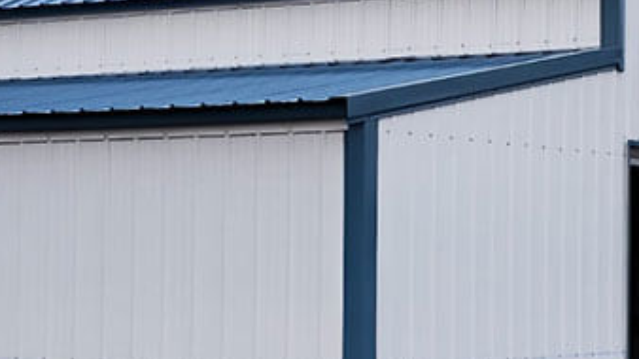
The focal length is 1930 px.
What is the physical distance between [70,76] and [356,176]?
604cm

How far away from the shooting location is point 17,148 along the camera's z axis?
42.3ft

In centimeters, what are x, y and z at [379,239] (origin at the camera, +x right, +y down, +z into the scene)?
(36, 36, 1153)

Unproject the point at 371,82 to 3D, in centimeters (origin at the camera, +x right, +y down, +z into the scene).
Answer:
(34, -64, 1277)

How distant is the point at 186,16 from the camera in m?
16.3

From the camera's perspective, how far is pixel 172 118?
12.1m

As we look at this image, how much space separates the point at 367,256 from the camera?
37.5 feet

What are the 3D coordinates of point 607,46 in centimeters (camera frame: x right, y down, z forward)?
(213, -99, 1430)

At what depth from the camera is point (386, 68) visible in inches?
573

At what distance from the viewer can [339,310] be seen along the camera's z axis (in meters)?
11.5

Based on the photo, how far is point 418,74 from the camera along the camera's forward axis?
13.3 metres

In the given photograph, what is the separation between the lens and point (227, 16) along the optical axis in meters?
16.1

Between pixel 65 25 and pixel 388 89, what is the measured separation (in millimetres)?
6195

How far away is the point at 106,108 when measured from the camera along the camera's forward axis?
12363 mm

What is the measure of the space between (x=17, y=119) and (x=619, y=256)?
4.56 meters
